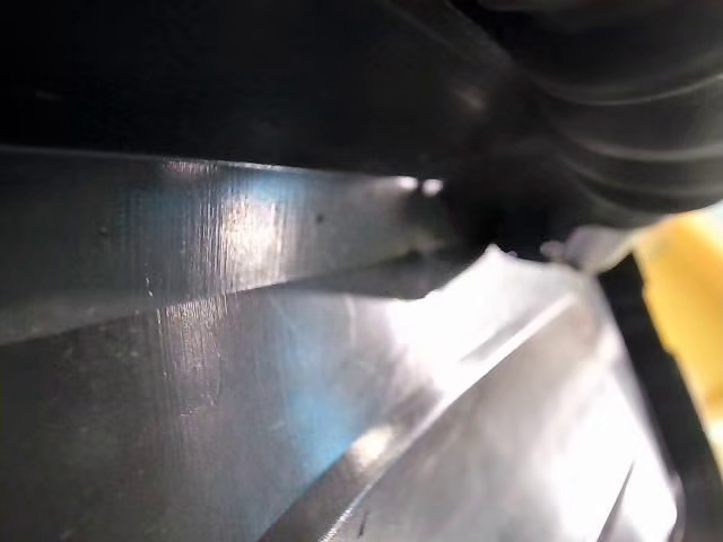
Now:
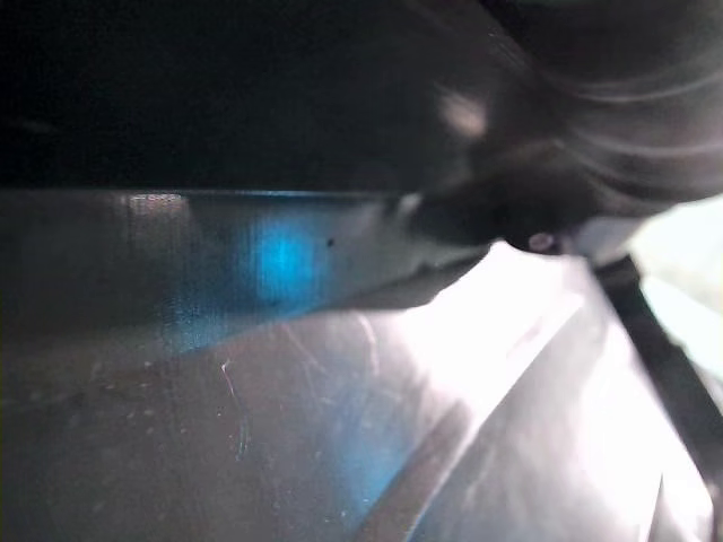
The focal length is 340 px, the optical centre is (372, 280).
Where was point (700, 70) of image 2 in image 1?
on the gripper
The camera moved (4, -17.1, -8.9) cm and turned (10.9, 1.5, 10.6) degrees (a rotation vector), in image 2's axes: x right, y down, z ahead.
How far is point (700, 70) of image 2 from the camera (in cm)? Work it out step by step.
In image 1: it moves with the camera, so can't triangulate
Depth by eye ≈ 6.2 cm
